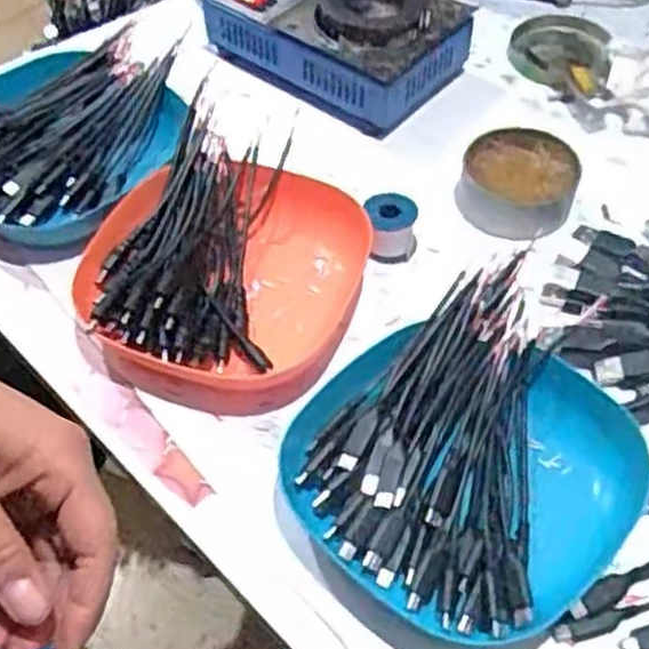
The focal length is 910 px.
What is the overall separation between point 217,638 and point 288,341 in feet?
1.707

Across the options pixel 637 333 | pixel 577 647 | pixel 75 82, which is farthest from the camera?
pixel 75 82

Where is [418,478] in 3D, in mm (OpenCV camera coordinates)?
(41, 66, 394)

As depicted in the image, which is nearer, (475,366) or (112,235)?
(475,366)

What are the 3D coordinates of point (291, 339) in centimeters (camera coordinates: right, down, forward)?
(-1.7, 0.8, 46.6)

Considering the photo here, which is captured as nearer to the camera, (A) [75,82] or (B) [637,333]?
(B) [637,333]

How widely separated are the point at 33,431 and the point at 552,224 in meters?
0.297

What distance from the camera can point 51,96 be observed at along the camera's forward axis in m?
0.555

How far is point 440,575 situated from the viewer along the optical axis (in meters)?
0.371

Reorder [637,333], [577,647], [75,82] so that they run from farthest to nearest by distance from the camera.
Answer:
[75,82] → [637,333] → [577,647]

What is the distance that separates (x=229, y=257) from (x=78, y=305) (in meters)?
0.085

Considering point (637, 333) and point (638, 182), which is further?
point (638, 182)

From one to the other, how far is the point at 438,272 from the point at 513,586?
187 mm

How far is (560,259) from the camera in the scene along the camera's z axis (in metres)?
0.487

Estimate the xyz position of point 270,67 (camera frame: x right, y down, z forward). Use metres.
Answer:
(-0.035, -0.164, 0.589)

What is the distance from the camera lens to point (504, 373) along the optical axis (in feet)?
1.383

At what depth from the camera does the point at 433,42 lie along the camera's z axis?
558mm

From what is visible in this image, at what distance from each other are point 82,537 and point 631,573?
0.731 ft

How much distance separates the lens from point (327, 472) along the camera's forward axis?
1.308 ft

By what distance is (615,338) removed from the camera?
44.8cm

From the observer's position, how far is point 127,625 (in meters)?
0.888

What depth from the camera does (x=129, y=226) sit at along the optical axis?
50.4cm
